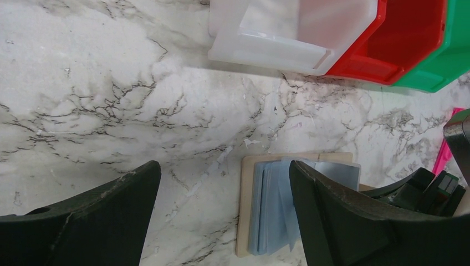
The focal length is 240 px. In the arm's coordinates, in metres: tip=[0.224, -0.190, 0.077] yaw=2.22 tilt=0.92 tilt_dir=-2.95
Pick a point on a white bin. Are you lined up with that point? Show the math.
White bin: pixel (281, 44)
Going straight down, the gripper lands at: (189, 152)
Error right in the picture ≈ 0.059 m
Error up in the picture ≈ 0.087 m
Picture right, in the arm's axes = (cos(yaw), sin(yaw)) = (cos(2.22), sin(2.22)) = (-0.605, 0.797)
Picture up, in the arm's axes = (-sin(yaw), cos(yaw)) = (-0.797, -0.605)
Move = error right × picture right + error up × picture up = 0.059 × (-0.605, 0.797) + 0.087 × (-0.797, -0.605) = (-0.105, -0.006) m
Target = tip + move = (0.224, -0.190) + (-0.105, -0.006) = (0.119, -0.196) m
Length of the move = √((-0.105)² + (-0.006)²) = 0.105 m
Lined up (within 0.02 m)? 0.105 ≥ 0.02, so no
